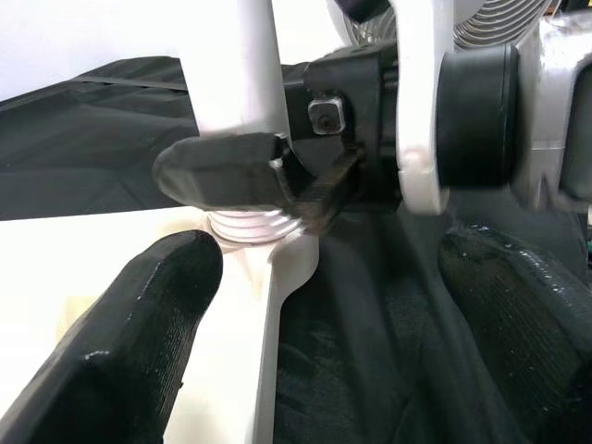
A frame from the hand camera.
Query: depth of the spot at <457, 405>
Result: 13.7 centimeters
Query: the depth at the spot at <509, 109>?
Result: 9.7 centimeters
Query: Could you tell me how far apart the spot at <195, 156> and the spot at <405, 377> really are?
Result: 11.4 centimeters
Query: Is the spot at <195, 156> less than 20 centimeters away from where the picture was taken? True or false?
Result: true
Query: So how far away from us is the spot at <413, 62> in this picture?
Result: 9.9 centimeters
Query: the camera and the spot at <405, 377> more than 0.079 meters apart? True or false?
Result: true
